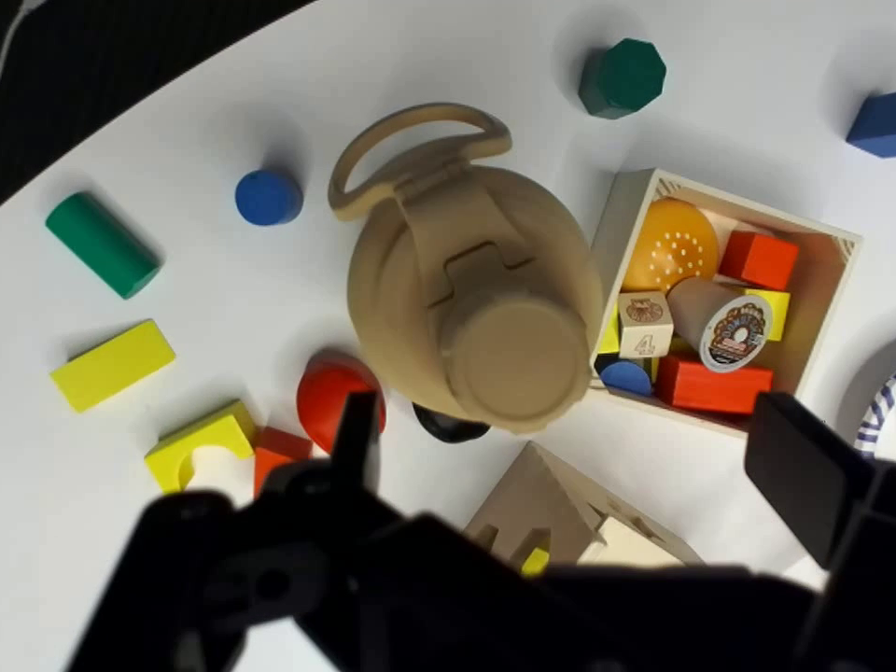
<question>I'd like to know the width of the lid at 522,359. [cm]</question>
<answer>About 4 centimetres.</answer>
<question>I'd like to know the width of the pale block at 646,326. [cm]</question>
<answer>About 3 centimetres.</answer>
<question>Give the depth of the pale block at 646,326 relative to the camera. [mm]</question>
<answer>About 412 millimetres.</answer>
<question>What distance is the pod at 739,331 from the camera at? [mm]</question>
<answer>About 399 millimetres.</answer>
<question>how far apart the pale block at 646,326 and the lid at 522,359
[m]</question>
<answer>About 0.25 metres.</answer>
